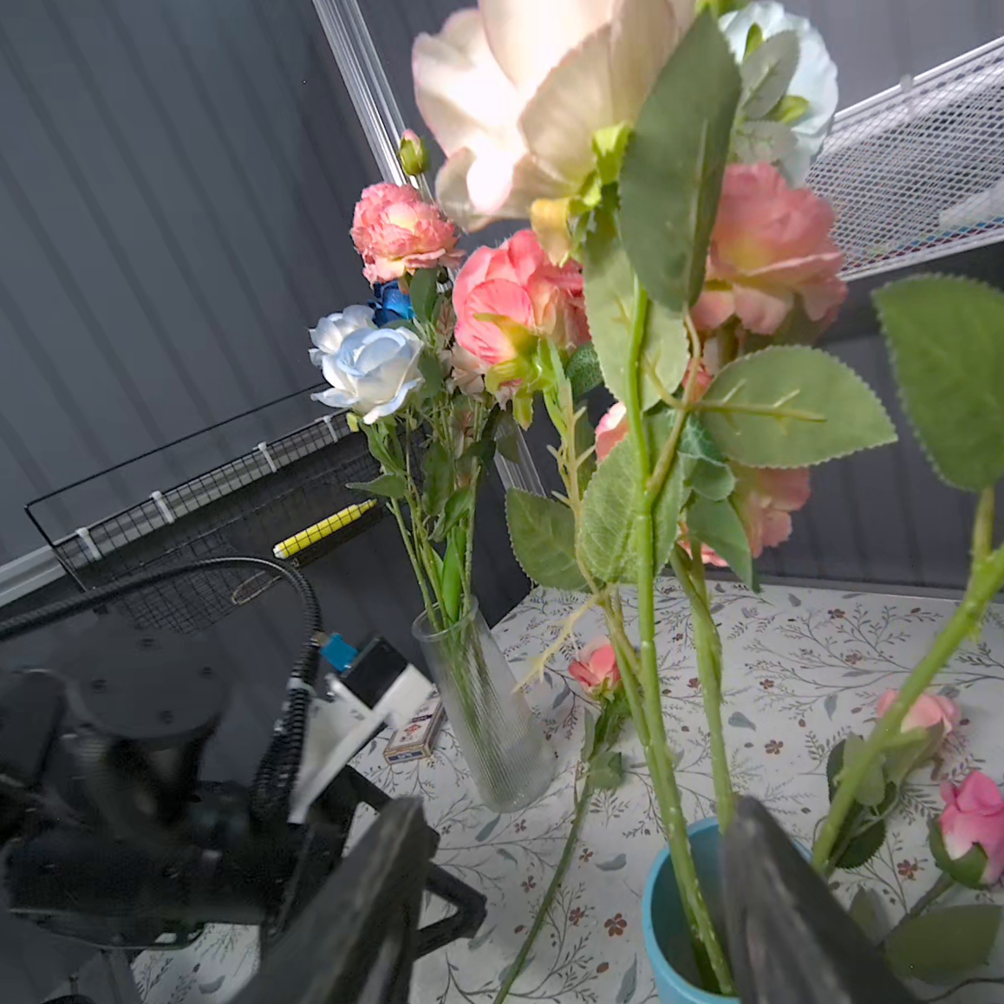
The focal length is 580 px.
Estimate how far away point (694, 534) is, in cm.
20.4
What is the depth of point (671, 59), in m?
0.137
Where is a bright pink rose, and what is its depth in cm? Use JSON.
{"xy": [776, 258], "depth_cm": 17.5}
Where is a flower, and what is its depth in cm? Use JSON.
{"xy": [539, 67], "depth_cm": 14.2}
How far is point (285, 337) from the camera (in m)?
0.775
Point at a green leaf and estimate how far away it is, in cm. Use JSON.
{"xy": [955, 330], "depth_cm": 11.4}
